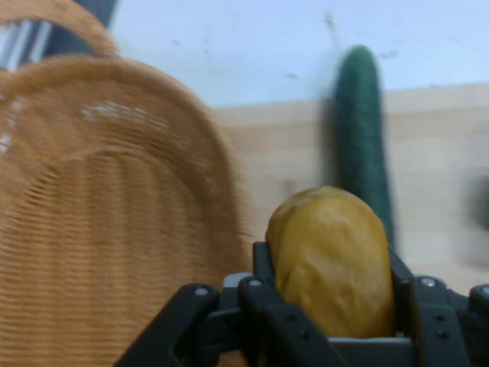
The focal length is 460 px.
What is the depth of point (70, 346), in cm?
33.4
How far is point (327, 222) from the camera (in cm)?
15.2
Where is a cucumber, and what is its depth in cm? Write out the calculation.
Position in the image: (357, 110)
Endpoints: (336, 151), (383, 146)
Apparent span = sqrt((383 - 336)**2 + (151 - 146)**2) = 47 px
Real span ~ 3.5 cm
Distance from the camera = focal length * real span / apparent span = 460 * 3.5 / 47 = 34.3 cm
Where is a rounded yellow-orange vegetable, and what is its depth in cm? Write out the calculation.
Position in the image: (326, 240)
Endpoints: (275, 271), (388, 257)
Apparent span = sqrt((388 - 275)**2 + (271 - 257)**2) = 114 px
Real span ~ 3.7 cm
Distance from the camera = focal length * real span / apparent span = 460 * 3.7 / 114 = 14.9 cm
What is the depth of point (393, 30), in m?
0.399
